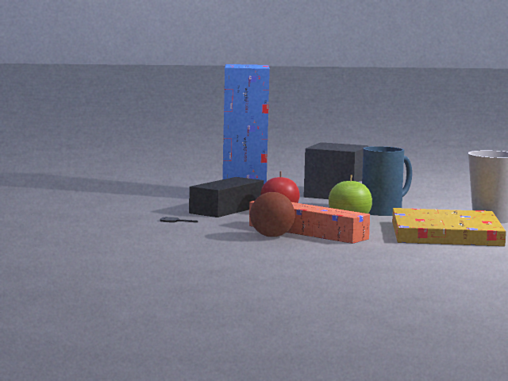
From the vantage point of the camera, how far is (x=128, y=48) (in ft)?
17.713

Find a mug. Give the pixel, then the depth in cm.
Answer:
(386, 178), 215.2 cm

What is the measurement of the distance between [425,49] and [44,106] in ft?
7.719

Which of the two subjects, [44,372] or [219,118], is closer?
[44,372]

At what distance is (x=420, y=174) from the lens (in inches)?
103.34

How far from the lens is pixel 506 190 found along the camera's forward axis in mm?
2106

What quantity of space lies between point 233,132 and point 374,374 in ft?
3.243

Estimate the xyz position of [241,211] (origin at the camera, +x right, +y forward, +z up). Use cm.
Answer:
(-2.0, 216.9, -3.4)

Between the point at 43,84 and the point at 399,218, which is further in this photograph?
the point at 43,84

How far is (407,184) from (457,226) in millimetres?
276

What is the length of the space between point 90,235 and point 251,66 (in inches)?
18.94

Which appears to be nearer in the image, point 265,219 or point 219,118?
point 265,219

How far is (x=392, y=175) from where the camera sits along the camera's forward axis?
215.4 cm

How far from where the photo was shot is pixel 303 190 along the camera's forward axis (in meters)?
2.400

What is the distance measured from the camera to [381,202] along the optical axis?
84.98 inches

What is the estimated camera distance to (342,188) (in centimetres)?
208.2

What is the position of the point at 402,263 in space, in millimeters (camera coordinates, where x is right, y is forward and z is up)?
(203, 1807, -100)

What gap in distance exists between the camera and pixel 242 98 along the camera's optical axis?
7.325ft
